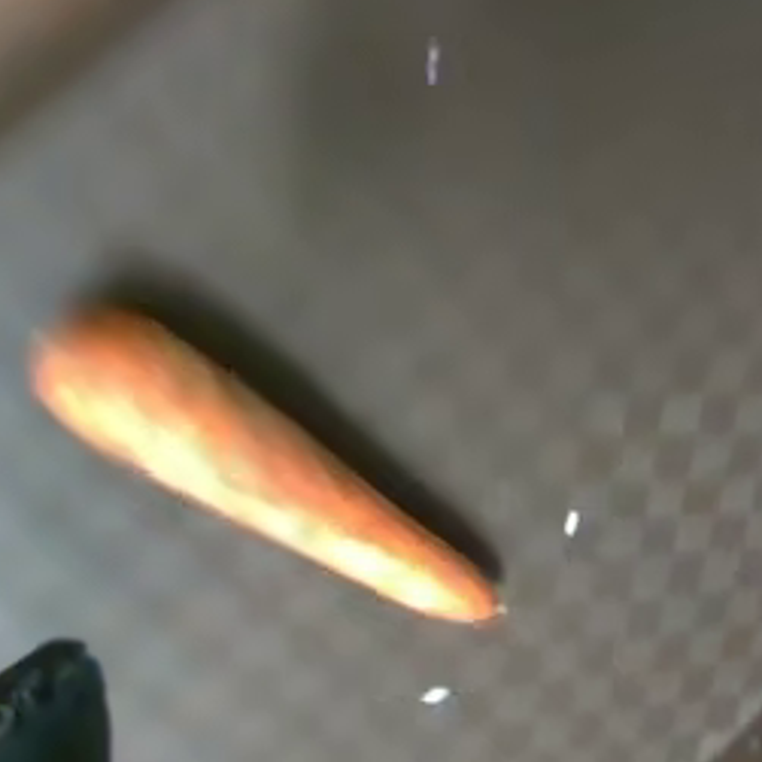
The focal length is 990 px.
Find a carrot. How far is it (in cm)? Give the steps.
Pixel: (132, 387)
Edges: (238, 521), (300, 428)
Apparent size = sqrt((300 - 238)^2 + (521 - 428)^2) = 112 px
Real size ≈ 2.5 cm
Depth = focal length * real size / apparent size = 990 * 2.5 / 112 = 22.1 cm
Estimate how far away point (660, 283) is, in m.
0.265
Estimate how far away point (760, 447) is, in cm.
29.2
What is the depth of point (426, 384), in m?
0.248
